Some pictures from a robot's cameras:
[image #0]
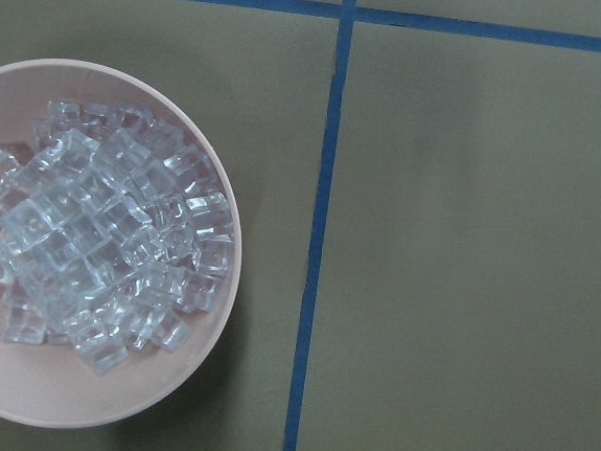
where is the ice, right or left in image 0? Left
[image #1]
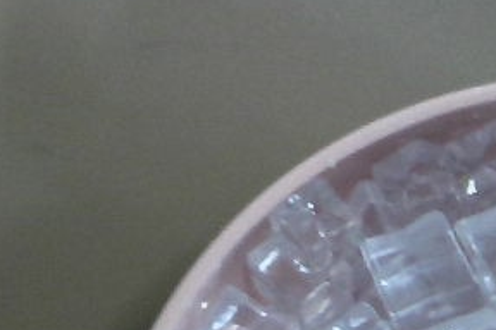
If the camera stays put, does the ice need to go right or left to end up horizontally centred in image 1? Left
